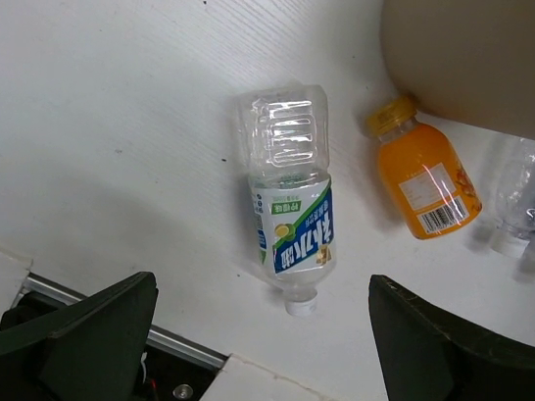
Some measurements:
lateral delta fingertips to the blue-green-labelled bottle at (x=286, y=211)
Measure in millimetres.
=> 14 mm to the right
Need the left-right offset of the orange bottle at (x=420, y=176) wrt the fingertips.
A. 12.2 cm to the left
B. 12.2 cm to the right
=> B.
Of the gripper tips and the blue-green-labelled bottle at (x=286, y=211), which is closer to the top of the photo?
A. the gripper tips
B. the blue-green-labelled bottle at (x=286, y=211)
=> B.
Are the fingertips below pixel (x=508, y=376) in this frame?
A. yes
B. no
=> B.
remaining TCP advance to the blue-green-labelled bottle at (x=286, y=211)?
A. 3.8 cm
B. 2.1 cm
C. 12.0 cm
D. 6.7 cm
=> C.
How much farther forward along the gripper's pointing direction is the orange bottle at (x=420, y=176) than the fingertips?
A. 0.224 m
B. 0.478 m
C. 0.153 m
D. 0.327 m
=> C.
